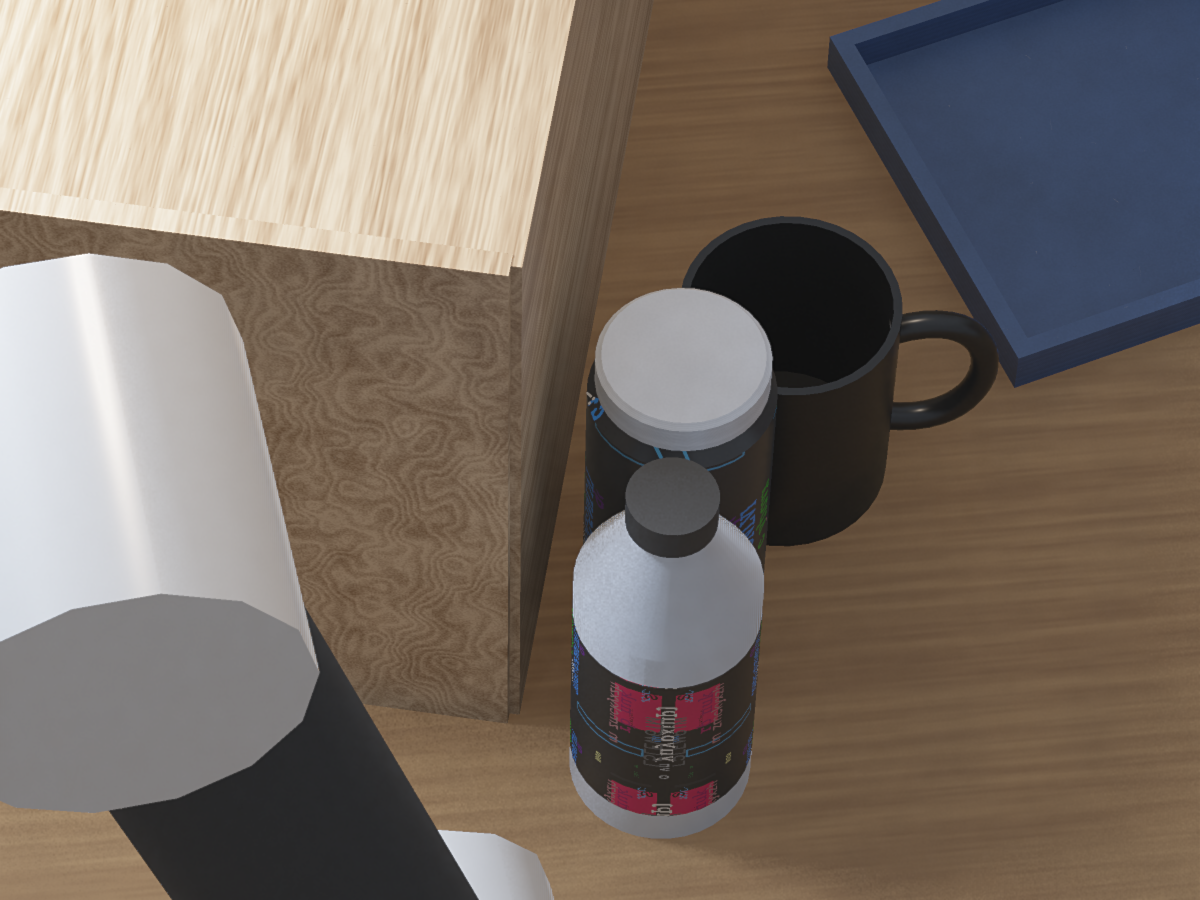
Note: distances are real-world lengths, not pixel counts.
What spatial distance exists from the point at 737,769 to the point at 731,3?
14.05 inches

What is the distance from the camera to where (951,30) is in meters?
1.917

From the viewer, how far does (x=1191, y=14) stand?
6.327 ft

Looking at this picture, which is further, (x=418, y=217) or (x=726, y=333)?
(x=726, y=333)

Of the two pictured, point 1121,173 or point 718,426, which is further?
point 1121,173

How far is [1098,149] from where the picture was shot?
1.890 metres

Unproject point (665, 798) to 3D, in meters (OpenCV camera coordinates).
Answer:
(0.022, 0.117, 1.698)

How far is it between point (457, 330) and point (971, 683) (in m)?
0.287

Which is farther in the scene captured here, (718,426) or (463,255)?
(718,426)

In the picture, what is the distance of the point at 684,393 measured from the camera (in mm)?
1652

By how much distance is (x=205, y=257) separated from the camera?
1551 millimetres

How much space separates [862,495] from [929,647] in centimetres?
6.1

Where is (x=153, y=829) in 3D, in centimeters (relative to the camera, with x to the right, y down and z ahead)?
(-11.8, 10.0, 133.6)

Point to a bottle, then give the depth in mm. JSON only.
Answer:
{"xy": [665, 657], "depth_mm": 1628}

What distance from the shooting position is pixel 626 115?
187.2 centimetres

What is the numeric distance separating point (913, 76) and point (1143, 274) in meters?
0.123

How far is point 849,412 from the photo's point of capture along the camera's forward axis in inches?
68.21

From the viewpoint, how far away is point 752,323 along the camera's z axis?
1669 millimetres
